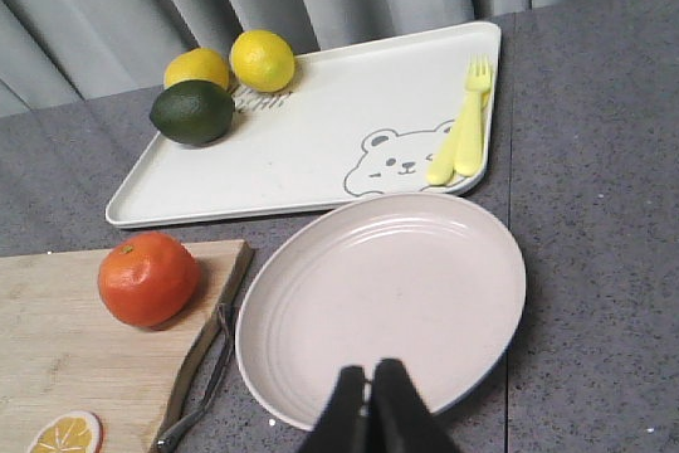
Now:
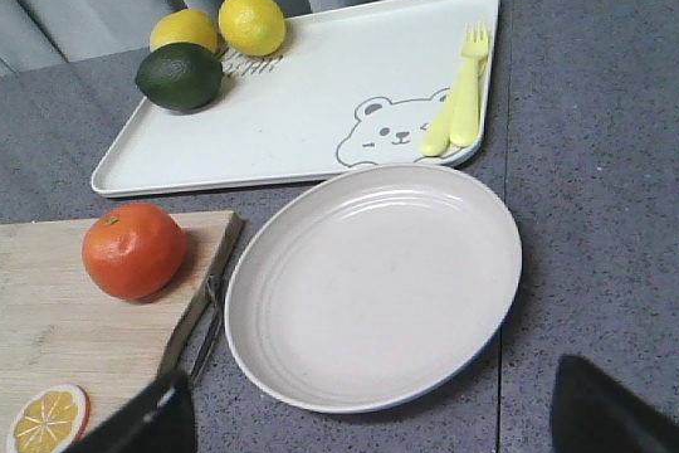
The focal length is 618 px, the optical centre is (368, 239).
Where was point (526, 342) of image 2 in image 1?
[532, 366]
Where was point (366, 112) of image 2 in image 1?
[373, 144]
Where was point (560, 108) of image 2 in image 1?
[561, 138]
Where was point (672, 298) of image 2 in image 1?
[675, 321]
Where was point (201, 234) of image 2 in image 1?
[213, 263]
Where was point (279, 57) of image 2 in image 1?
[289, 92]
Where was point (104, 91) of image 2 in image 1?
[119, 127]
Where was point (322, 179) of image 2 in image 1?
[330, 208]
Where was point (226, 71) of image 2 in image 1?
[238, 106]
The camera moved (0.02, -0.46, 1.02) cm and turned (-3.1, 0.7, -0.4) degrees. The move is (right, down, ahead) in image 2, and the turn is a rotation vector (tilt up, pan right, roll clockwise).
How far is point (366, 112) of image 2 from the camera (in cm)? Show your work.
Match in image 1: (373, 144)
Lens distortion: small
Without the rotation = (373, 144) rotated by (3.1, -0.7, 0.4) degrees = (366, 109)
Disparity in y = 109 - 112 = -3 px, too small to triangulate
Depth by eye ≈ 55.4 cm
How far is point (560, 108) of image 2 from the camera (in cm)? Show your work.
Match in image 1: (561, 138)
Lens distortion: small
Without the rotation = (561, 138) rotated by (3.1, -0.7, 0.4) degrees = (556, 105)
Disparity in x = 556 - 560 = -4 px, too small to triangulate
Depth by eye ≈ 48.5 cm
